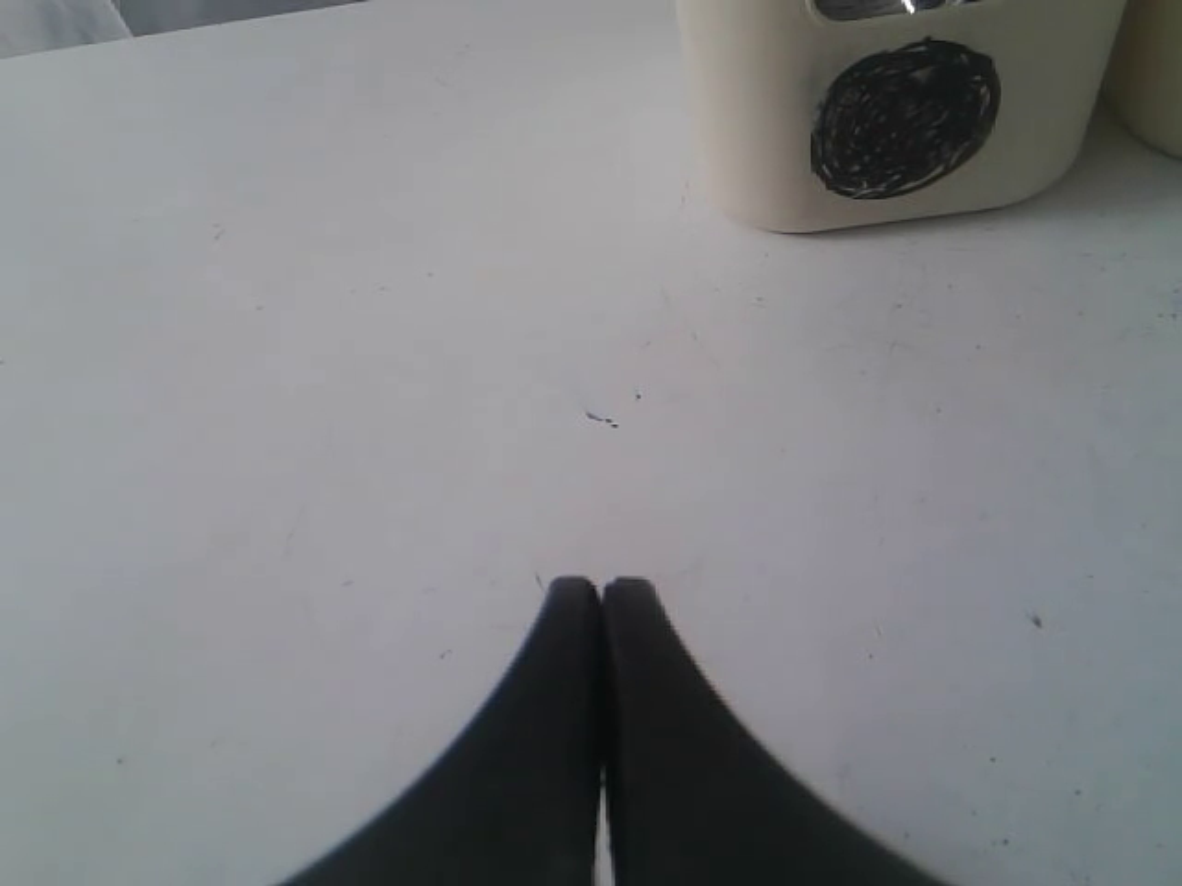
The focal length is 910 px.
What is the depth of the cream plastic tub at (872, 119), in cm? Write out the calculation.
Physical size ~ 14.5 cm
Opposite edges: (695, 115), (1088, 115)
Size in the image = 1088 - 695 = 393 px
Depth = focal length * physical size / size in the image = 910 * 14.5 / 393 = 33.6 cm
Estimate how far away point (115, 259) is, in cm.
45.0
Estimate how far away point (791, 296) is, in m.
0.35
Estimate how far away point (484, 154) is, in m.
0.47
